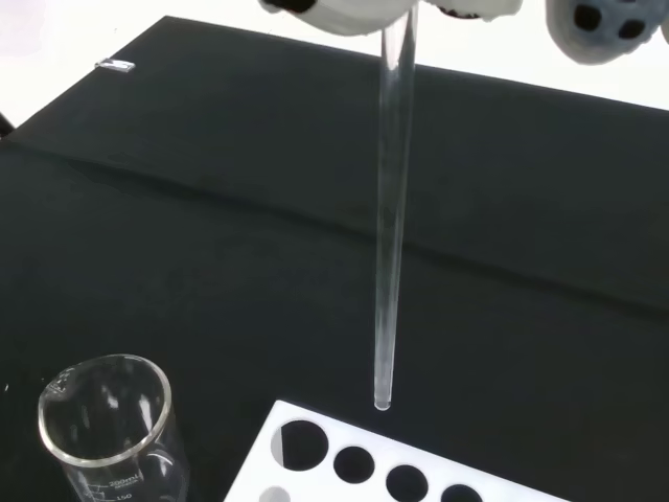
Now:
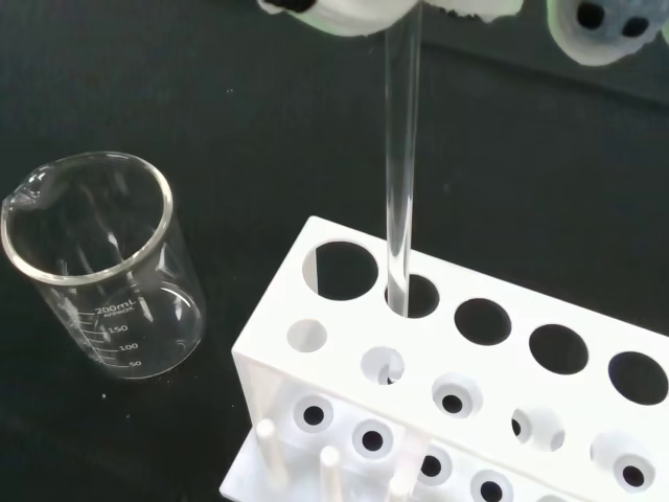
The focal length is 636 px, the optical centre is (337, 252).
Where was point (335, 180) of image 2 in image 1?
[297, 353]
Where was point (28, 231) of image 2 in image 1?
[56, 419]
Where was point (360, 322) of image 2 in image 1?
[315, 488]
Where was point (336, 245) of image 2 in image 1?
[297, 423]
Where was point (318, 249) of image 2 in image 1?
[283, 427]
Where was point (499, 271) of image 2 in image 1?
[431, 430]
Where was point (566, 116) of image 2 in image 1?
[481, 295]
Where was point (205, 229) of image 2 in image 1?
[189, 400]
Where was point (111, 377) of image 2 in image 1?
out of view
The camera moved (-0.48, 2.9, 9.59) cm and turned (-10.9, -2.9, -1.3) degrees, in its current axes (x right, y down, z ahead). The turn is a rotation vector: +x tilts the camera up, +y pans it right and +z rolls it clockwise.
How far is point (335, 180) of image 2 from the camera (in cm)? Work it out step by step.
Match in image 1: (297, 353)
Lens distortion: small
Corrected for the turn = (297, 353) rotated by (10.9, 2.9, 1.3) degrees = (329, 231)
Parallax in y = 231 - 180 = 51 px
Pixels from centre = 231 - 252 = -21 px
Depth = (focal length × move down - pixels from centre × move ahead) / parallax = (636 × 2.9 - (-21) × 9.59) / 51 = (1844.4 - (-201.39)) / 51 = 2045.79 / 51 = 40.1 cm
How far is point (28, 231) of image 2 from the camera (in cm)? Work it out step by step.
Match in image 1: (56, 419)
Lens distortion: small
Corrected for the turn = (56, 419) rotated by (10.9, 2.9, 1.3) degrees = (99, 287)
Parallax in x = 99 - 28 = 71 px
Pixels from centre = 99 - 337 = -238 px
Depth = (focal length × move right - pixels from centre × move ahead) / parallax = (636 × (-0.48) - (-238) × 9.59) / 71 = (-305.28 - (-2282.42)) / 71 = 1977.14 / 71 = 27.8 cm
